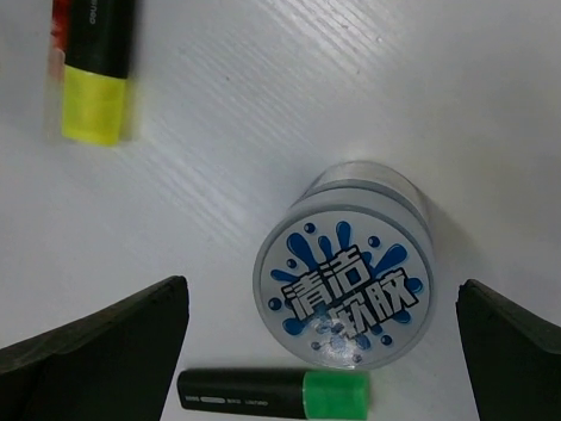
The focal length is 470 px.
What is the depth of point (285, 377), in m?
0.25
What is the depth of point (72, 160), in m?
0.23
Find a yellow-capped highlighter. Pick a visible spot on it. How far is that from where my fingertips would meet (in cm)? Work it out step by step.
Where the fingertips would meet: pixel (320, 289), depth ≈ 14.9 cm
Yellow-capped highlighter: pixel (103, 18), depth ≈ 19.4 cm
Ahead = object depth - fingertip depth = 19.4 - 14.9 = 4.5 cm
Right of the fingertips ≈ -9.3 cm
Down from the fingertips ≈ -10.8 cm
Distance = sqrt(ahead^2 + right^2 + down^2) = sqrt(4.5^2 + (-9.3)^2 + (-10.8)^2) = 14.9 cm
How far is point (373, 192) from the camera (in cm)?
16.5
